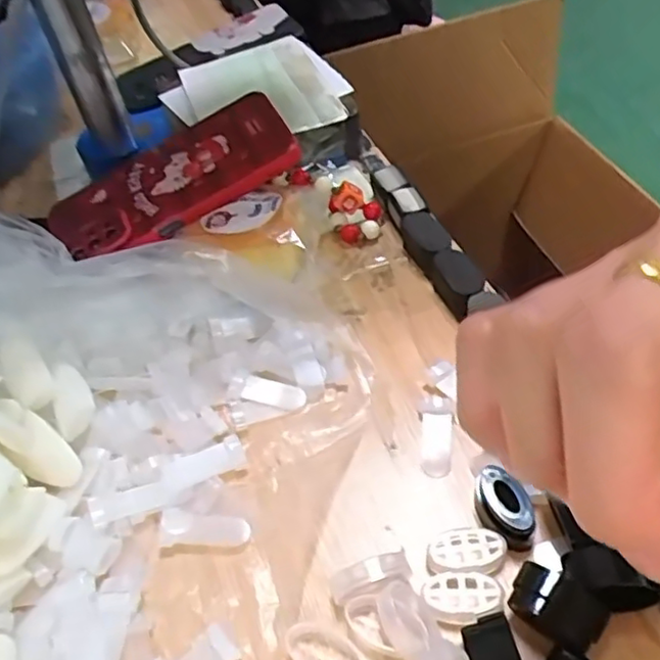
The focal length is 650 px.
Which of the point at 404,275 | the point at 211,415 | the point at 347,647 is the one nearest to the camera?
the point at 347,647

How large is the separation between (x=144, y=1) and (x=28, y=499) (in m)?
0.577

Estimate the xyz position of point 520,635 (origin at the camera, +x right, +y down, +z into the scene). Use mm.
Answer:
(74, 119, 252)

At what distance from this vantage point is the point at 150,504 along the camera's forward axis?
29.5 centimetres

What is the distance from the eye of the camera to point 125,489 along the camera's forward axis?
0.304 metres

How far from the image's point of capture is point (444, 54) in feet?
2.801

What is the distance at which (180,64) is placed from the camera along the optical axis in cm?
49.6

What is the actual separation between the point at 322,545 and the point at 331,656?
0.149 ft

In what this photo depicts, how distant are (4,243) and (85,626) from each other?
18.9 centimetres

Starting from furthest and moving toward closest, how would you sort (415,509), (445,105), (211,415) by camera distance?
(445,105) → (211,415) → (415,509)

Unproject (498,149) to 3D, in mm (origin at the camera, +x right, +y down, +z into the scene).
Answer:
(254, -272, 980)

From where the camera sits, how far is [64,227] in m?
0.411

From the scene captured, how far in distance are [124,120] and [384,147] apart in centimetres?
52.2

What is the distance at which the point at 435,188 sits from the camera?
0.986 m

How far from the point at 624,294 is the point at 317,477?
205 millimetres

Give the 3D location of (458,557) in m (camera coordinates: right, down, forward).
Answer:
(0.052, 0.093, 0.265)

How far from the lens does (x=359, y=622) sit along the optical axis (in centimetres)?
25.9

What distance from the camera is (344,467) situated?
305 millimetres

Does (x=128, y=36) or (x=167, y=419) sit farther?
(x=128, y=36)

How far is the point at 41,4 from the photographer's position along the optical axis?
1.225 ft

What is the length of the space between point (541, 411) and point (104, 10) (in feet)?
2.017

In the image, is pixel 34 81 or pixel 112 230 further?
pixel 34 81

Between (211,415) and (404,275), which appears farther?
(404,275)
